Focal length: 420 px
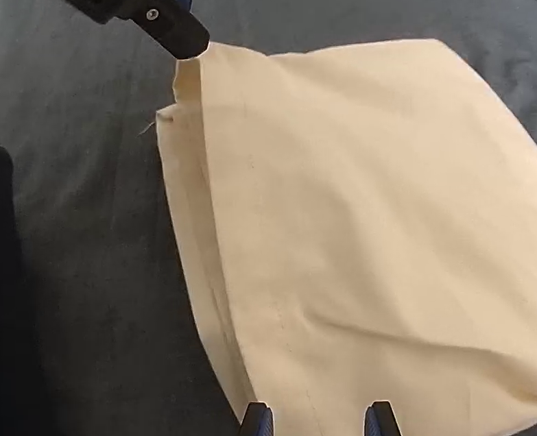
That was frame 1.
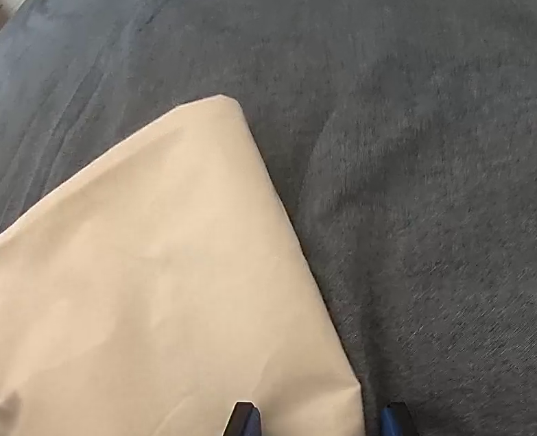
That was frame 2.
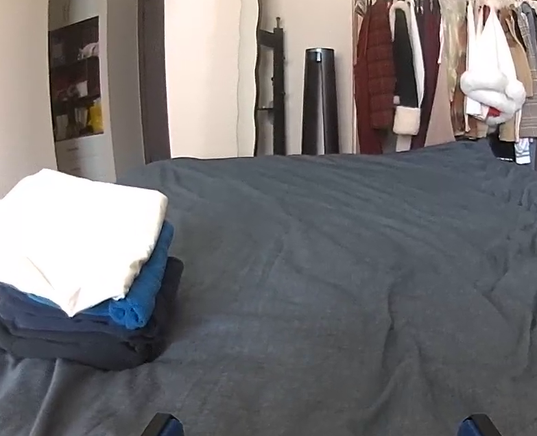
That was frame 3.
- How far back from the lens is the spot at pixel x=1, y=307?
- 45.5 cm
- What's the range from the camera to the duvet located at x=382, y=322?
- 49.0 cm
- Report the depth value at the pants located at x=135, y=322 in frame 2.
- 14.3 cm
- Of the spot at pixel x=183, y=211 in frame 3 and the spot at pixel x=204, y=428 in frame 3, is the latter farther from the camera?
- no
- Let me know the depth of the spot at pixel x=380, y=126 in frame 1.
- 21.0 cm
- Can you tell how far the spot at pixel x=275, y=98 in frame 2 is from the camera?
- 17.5 cm
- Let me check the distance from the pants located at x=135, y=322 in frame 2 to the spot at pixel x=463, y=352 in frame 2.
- 10.8 cm
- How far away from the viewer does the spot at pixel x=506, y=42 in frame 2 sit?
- 14.9 cm
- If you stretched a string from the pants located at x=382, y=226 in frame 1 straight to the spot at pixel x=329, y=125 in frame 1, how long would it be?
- 6.1 cm
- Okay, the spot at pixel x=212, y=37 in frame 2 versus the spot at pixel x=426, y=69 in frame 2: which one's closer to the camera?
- the spot at pixel x=426, y=69 in frame 2
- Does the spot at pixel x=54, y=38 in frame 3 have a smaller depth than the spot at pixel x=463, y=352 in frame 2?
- no
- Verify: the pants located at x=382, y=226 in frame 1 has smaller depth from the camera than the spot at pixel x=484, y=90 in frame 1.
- yes
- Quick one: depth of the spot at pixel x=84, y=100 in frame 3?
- 344.5 cm
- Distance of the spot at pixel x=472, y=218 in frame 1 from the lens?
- 18.2 cm
